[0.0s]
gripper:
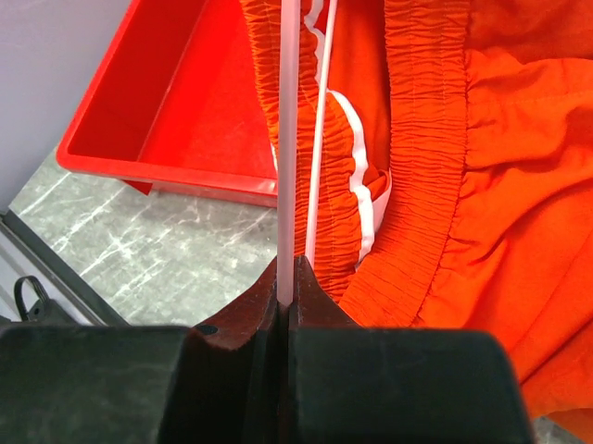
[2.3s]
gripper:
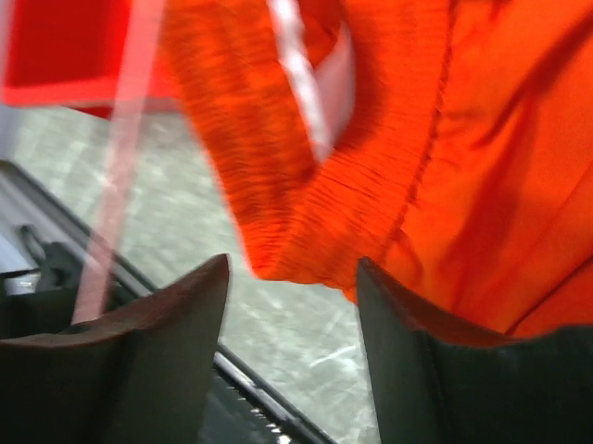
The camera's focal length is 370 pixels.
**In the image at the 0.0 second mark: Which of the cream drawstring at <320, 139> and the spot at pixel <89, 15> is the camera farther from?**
the spot at pixel <89, 15>

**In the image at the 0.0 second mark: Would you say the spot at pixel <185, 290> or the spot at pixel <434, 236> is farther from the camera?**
the spot at pixel <185, 290>

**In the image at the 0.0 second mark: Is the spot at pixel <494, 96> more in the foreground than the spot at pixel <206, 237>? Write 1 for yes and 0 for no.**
1

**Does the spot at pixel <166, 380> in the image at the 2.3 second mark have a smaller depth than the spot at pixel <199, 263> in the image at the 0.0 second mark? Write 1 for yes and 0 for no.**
1

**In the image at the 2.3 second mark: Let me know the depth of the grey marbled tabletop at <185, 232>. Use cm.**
30.0 cm

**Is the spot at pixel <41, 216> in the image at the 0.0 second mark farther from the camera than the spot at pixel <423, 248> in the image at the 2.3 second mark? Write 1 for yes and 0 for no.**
1

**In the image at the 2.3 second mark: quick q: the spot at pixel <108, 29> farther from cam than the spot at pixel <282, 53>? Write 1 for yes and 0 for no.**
1

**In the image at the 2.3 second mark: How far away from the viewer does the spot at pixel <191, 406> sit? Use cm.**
10.1 cm

